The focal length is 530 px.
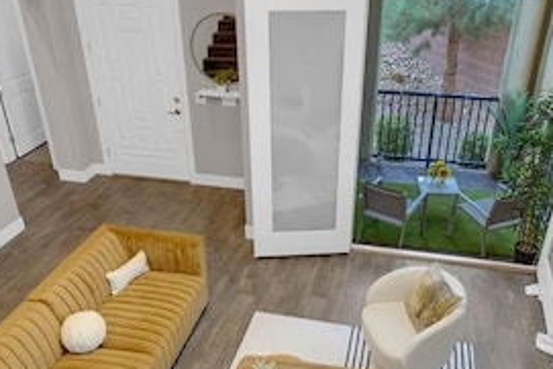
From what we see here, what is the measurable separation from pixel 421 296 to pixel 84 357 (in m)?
2.26

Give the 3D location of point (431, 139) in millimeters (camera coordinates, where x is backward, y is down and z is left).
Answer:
(-7071, -578, -2087)

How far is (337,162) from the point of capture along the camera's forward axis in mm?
4821

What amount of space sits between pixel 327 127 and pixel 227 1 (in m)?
1.87

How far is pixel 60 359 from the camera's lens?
3.47 meters

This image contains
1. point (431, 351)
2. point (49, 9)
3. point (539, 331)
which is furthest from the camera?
point (49, 9)

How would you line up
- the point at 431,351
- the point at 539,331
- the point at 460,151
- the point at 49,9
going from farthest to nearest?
1. the point at 460,151
2. the point at 49,9
3. the point at 539,331
4. the point at 431,351

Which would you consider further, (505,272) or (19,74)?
(19,74)

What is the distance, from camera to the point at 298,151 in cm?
482

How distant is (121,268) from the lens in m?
4.15

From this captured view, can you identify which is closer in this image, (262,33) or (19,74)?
(262,33)

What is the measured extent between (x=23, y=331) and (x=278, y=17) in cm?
293

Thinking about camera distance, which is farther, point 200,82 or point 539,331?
point 200,82

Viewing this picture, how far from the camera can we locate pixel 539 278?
4.68 m

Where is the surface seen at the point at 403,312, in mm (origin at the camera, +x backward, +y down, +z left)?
(-3714, 927, -910)

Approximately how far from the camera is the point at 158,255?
171 inches

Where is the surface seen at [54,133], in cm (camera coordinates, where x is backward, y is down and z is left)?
(-652, -58, 264)

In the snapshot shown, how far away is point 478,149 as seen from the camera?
274 inches

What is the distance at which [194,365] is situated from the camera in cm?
391

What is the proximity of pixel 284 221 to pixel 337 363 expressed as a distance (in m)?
1.58

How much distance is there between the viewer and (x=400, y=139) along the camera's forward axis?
23.5 feet

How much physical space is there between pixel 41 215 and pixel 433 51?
197 inches

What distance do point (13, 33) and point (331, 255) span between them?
5276 millimetres
